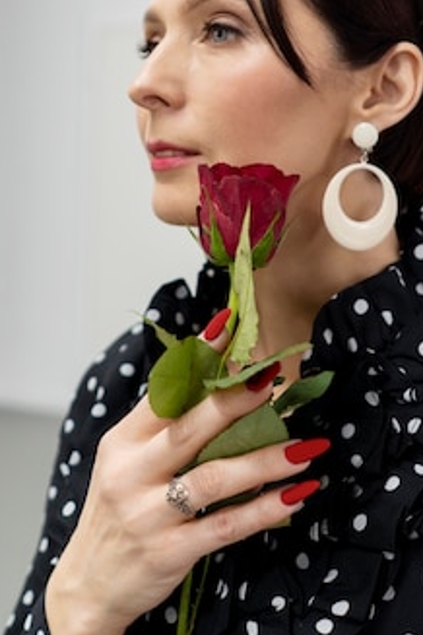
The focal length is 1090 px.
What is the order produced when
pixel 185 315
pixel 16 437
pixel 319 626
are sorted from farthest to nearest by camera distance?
pixel 16 437, pixel 185 315, pixel 319 626

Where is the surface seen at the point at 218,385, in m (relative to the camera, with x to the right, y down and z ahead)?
(0.00, 0.04, 0.60)

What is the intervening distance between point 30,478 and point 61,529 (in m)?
3.79

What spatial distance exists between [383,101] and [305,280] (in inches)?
6.1

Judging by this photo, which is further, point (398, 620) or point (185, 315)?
point (185, 315)

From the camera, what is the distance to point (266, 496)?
664mm

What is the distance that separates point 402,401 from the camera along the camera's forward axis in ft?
2.65

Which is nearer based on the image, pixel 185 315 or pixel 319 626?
pixel 319 626

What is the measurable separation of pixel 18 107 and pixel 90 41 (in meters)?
0.55

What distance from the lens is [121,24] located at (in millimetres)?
5351

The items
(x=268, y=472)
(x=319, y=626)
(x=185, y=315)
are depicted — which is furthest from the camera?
(x=185, y=315)

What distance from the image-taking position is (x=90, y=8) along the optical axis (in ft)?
17.8

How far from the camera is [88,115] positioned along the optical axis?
5499 mm

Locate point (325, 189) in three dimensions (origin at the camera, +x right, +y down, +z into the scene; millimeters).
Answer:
(89, -100, 853)

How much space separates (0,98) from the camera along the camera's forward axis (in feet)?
18.7

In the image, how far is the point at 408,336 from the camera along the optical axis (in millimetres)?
814

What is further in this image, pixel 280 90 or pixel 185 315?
pixel 185 315

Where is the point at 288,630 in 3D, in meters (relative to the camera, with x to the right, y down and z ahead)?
(0.05, 0.22, 0.79)

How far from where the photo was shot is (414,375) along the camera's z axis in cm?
81

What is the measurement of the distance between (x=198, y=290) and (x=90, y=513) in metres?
0.28

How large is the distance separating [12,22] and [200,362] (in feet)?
17.5

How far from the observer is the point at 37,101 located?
562 cm
